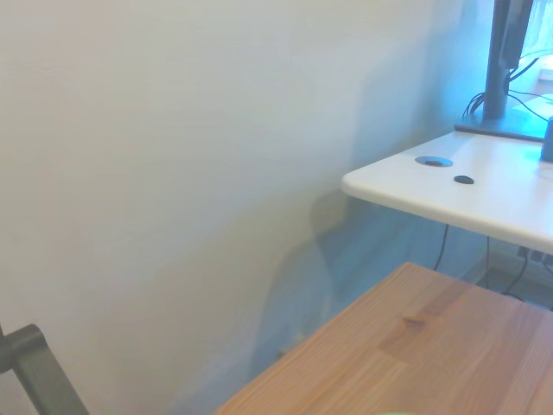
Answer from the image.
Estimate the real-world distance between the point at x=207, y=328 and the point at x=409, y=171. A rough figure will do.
They're about 41 cm apart.
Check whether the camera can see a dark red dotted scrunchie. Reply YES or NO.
NO
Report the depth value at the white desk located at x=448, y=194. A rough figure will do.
I'd estimate 79 cm.
